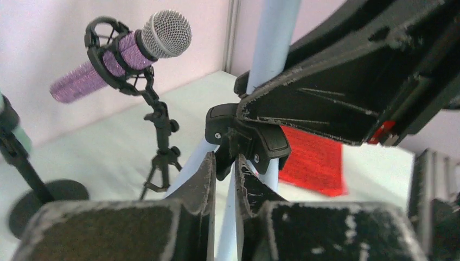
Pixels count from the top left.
### Were the two exactly the same model, which would appear bigger in this gripper's view, the small black knob at pixel <174, 125> or the purple mic at pixel <165, 32>?
the purple mic

### Suppose a lens blur is added that grows stronger with distance from the camera. Which of the purple mic at pixel <165, 32> or the small black knob at pixel <174, 125> would be less blurred?
the purple mic

### When listing objects in order starting from the image's right edge, does the small black knob at pixel <174, 125> come after or before the gripper?
after

